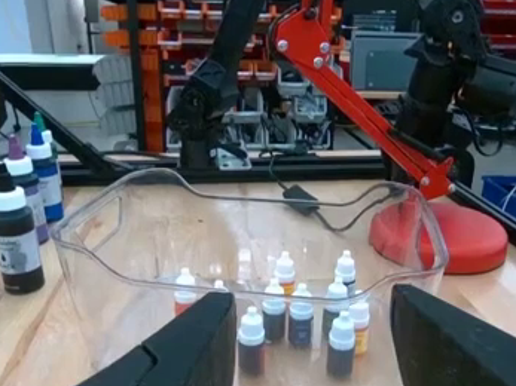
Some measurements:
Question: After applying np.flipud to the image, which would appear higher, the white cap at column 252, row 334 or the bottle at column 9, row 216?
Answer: the white cap

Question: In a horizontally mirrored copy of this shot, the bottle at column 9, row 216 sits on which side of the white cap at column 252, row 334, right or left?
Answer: right

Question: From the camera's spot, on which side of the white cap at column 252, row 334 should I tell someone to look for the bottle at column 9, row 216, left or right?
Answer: left

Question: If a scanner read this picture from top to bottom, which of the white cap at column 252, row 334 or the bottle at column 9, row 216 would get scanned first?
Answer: the bottle

